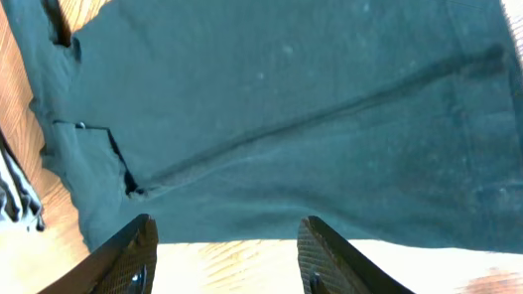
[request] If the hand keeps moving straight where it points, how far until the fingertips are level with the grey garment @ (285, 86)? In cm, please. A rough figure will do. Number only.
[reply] 17
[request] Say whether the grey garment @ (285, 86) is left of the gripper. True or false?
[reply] false
